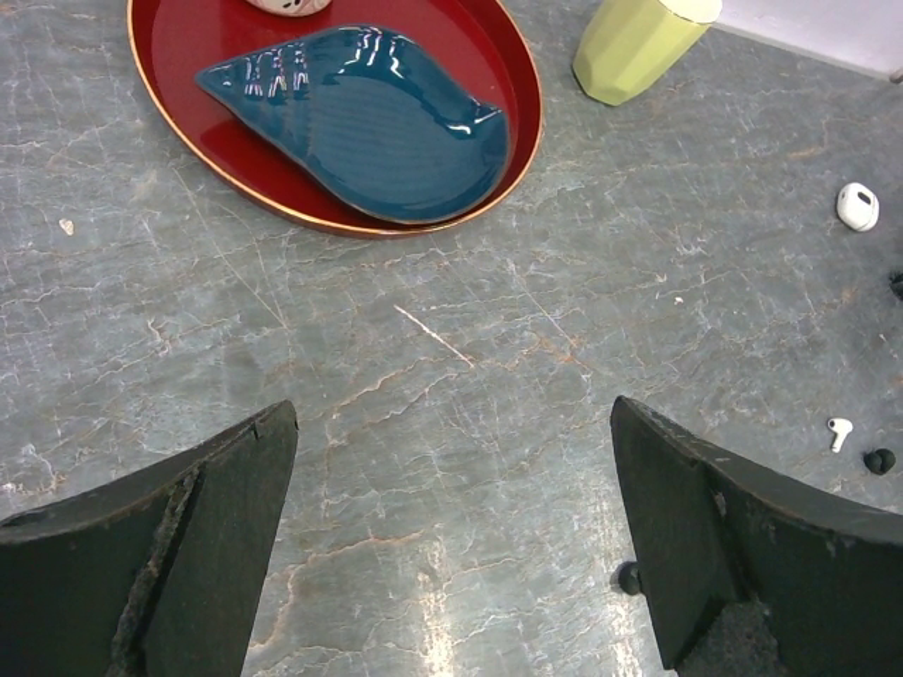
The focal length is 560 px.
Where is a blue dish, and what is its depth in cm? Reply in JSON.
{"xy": [353, 99], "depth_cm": 40.0}
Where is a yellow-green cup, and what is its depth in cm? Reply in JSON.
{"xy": [635, 38], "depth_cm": 44.5}
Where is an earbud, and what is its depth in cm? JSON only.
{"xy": [841, 426], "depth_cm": 49.6}
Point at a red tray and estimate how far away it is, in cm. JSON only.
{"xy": [179, 35], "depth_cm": 38.1}
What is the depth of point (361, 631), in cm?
31.3
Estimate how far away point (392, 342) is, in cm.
37.4
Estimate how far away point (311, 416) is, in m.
0.339
